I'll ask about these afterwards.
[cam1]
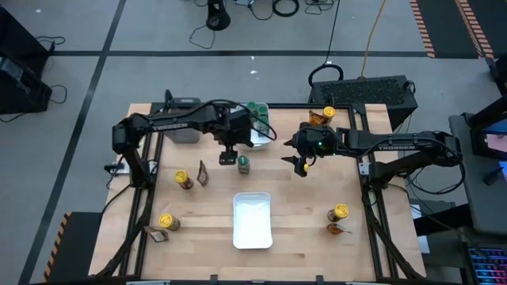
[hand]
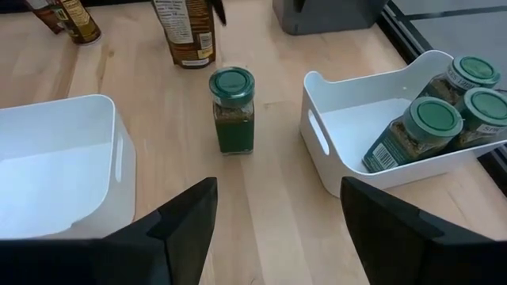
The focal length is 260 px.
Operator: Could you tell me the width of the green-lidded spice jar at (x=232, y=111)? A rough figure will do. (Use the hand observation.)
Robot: Approximately 41 mm.
